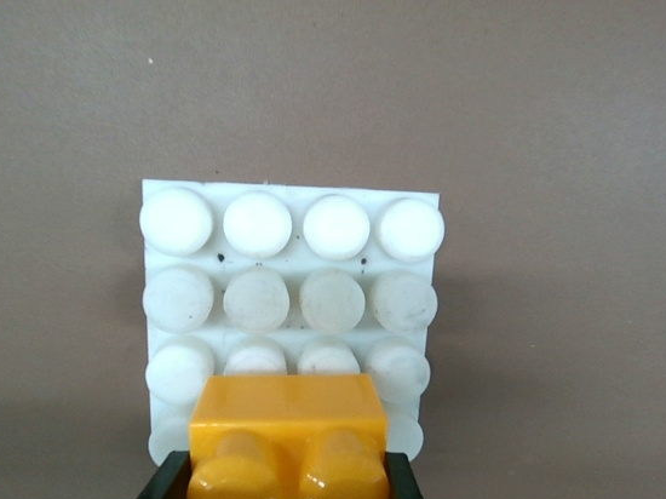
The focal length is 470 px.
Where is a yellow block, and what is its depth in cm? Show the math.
Location: (277, 441)
Edge pixels: (191, 457), (382, 455)
Size in the image = √((382 − 191)² + (457 − 455)²) = 191 px
Actual size ≈ 6.0 cm
Distance = focal length × actual size ÷ size in the image = 470 × 6.0 ÷ 191 = 14.8 cm
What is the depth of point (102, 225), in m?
0.20
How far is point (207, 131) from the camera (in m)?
0.19
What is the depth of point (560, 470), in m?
0.25
